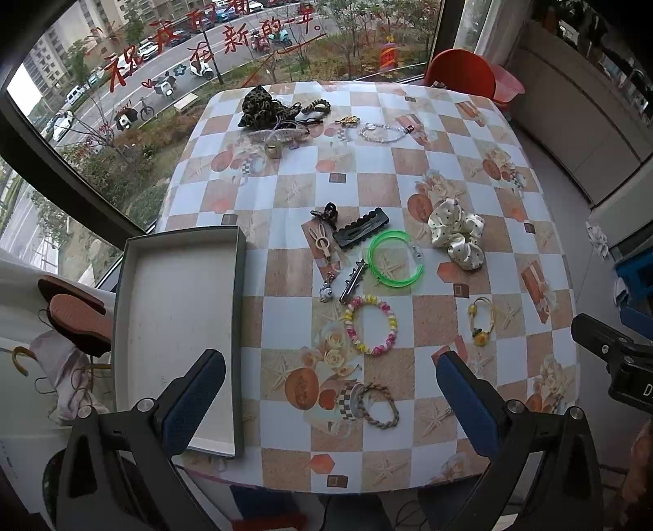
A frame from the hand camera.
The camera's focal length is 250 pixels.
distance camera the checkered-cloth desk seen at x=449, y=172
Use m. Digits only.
0.376
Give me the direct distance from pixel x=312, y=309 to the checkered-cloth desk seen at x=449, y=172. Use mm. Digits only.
328
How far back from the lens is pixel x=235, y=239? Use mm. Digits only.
335
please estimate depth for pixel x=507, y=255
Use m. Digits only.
0.328
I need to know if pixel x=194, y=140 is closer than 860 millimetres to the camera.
yes
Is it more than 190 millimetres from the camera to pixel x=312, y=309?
yes
